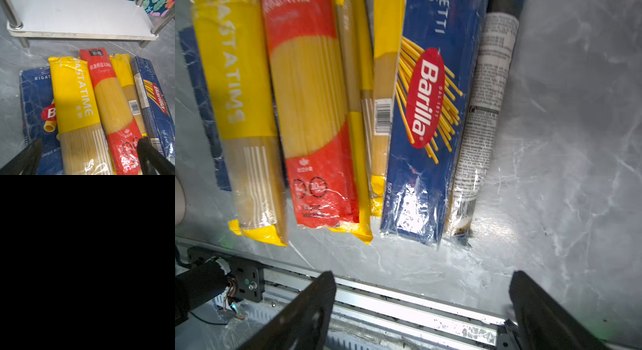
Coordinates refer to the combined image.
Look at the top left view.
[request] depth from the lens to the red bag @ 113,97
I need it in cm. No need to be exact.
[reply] Somewhere near 23 centimeters.
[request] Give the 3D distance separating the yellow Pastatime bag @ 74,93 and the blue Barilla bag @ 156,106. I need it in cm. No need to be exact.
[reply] Best guess: 21 centimeters.
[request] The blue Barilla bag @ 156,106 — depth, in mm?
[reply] Looks like 250 millimeters.
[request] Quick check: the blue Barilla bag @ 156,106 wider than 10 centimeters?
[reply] nope
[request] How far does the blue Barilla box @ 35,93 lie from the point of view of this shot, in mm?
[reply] About 203 millimeters.
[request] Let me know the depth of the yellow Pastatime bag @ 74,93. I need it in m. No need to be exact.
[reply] Its depth is about 0.19 meters.
